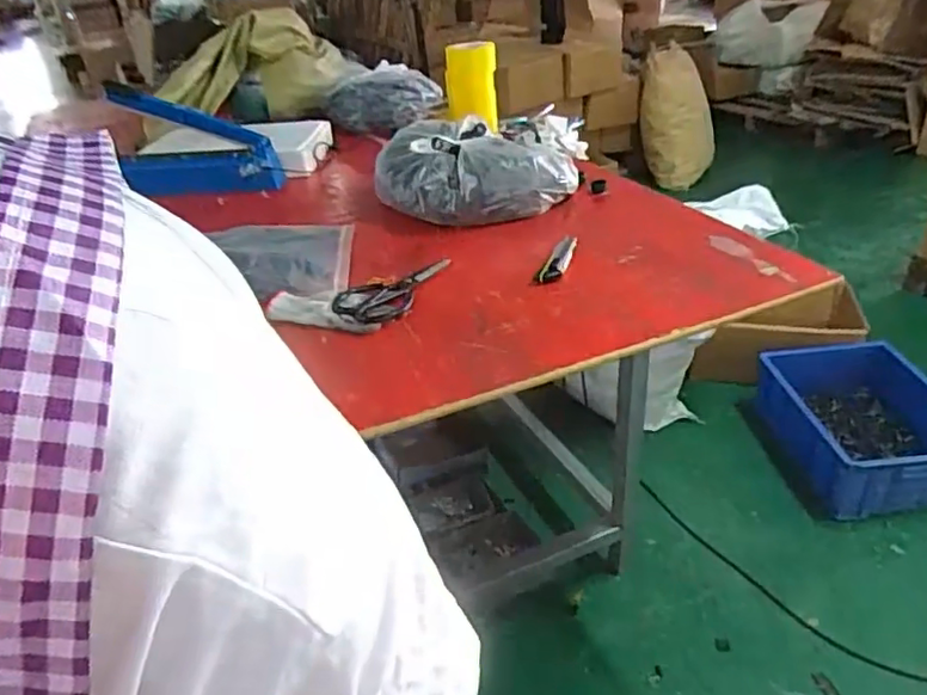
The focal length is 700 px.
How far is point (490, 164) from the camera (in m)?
1.24
